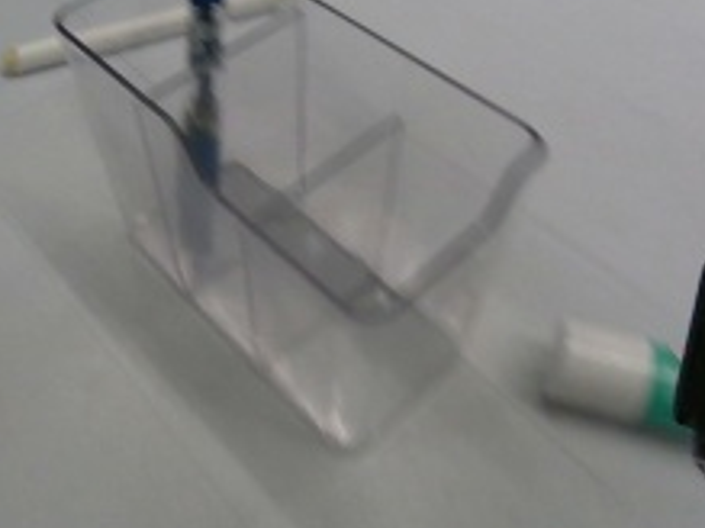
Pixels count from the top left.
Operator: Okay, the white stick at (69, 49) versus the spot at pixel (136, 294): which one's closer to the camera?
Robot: the white stick at (69, 49)
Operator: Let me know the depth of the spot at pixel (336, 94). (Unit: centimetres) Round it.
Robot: approx. 22cm
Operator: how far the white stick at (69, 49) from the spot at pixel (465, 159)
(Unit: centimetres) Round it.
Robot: approx. 12cm
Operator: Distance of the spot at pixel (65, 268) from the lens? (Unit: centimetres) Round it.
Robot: approx. 26cm
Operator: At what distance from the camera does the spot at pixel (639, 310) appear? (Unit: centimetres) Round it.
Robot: approx. 26cm
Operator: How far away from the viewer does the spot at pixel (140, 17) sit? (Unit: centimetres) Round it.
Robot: approx. 21cm
